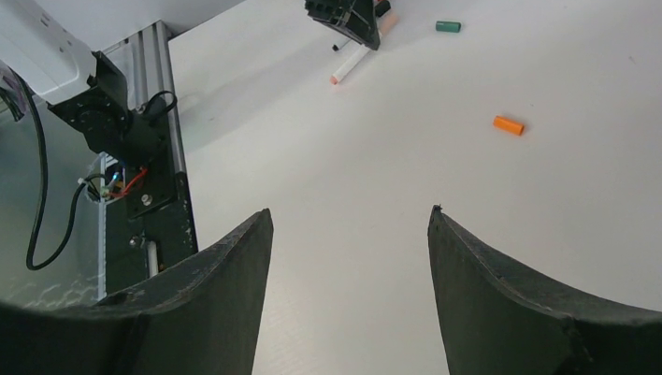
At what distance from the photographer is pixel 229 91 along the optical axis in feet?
1.950

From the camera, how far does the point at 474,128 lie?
0.428 metres

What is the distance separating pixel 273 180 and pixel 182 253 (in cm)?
13.5

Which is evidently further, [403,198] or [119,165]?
[119,165]

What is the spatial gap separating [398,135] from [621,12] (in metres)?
0.290

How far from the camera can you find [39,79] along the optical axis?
1.381 ft

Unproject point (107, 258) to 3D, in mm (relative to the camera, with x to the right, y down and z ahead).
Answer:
(-276, 88, 516)

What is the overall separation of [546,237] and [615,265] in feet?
0.186

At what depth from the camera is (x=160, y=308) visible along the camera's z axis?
71mm

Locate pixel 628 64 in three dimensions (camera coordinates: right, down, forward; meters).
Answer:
(0.314, -0.129, 0.399)

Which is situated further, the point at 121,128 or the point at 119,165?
the point at 119,165

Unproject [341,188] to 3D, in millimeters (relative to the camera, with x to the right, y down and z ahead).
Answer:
(13, 1, 452)

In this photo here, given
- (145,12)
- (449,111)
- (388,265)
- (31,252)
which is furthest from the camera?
(145,12)

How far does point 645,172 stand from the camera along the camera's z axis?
13.67 inches

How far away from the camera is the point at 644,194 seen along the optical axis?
0.340 meters

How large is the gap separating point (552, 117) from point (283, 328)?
34.7 cm

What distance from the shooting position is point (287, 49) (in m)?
0.594

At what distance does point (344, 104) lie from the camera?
508 mm

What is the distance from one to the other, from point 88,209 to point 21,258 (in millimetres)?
108

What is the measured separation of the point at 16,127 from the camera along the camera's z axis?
737mm

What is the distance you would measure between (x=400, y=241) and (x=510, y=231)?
0.339ft

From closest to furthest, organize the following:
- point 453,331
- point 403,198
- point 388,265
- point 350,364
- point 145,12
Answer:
point 453,331 → point 350,364 → point 388,265 → point 403,198 → point 145,12

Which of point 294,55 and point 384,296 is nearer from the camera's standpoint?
point 384,296
